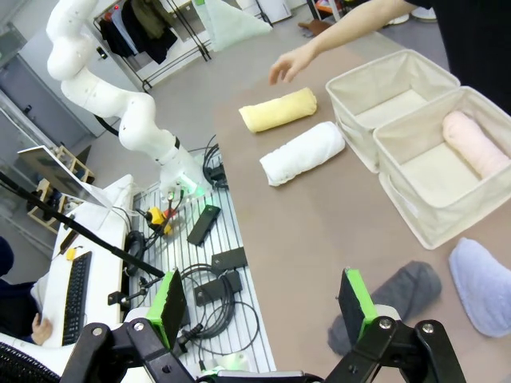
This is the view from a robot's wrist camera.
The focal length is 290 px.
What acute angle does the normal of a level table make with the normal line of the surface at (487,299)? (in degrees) 78 degrees
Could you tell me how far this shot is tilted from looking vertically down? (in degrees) 45 degrees
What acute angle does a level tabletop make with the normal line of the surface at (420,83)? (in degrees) 6 degrees
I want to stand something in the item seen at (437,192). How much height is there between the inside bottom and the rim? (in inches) 5.4 inches
